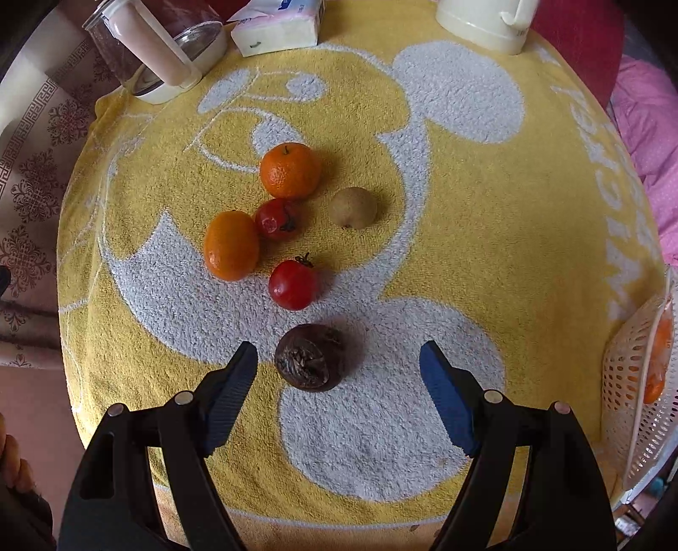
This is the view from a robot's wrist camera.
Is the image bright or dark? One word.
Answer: Bright
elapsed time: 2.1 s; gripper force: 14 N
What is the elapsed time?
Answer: 2.1 s
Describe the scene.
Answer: A black two-fingered gripper reaches over a table covered with a yellow and white cartoon-patterned towel. Several round fruits or vegetables in orange, red, brown and dark brown lie near the middle. A clear pitcher, a tissue pack and a white container sit at the far edge, with a white basket on the right.
So how far is the spot at (289,64) from the spot at (217,273)? [meters] Answer in JSON.
Answer: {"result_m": 0.223}
The spot at (142,394) and the dark brown fruit at pixel (311,358): which of them is farther from the lens? Answer in JSON.
Answer: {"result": "spot at (142,394)"}
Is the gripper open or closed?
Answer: It is open
Checking: how far is the spot at (262,194) from the dark brown fruit at pixel (311,358)? [meters] Answer in JSON.
Answer: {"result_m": 0.120}
